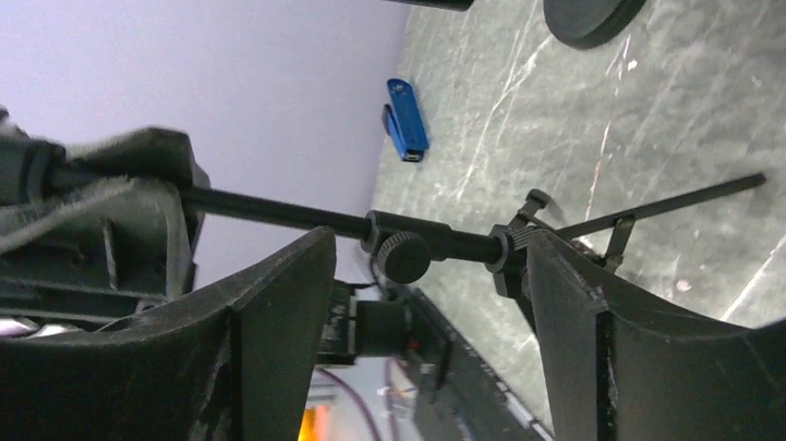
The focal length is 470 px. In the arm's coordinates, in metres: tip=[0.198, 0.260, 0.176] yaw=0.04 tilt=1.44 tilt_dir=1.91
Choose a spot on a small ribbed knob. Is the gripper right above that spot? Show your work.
Small ribbed knob: pixel (404, 255)
Spot straight below the gripper: (774, 272)
Gap right in the picture ≈ -0.053 m
Gap up in the picture ≈ 0.005 m
Picture right, in the arm's axes = (cos(yaw), sin(yaw)) = (cos(0.04), sin(0.04)) = (0.999, 0.040)
Picture up, in the arm's axes = (-sin(yaw), cos(yaw)) = (-0.040, 0.999)
Move = gap right * picture right + gap up * picture up = -0.053 * (0.999, 0.040) + 0.005 * (-0.040, 0.999) = (-0.053, 0.003) m
Goal = tip + move = (0.198, 0.260) + (-0.053, 0.003) = (0.145, 0.263) m
Length of the move = sqrt((-0.053)^2 + 0.003^2) = 0.053 m
Lined up (within 0.02 m)? 0.053 >= 0.02, so no
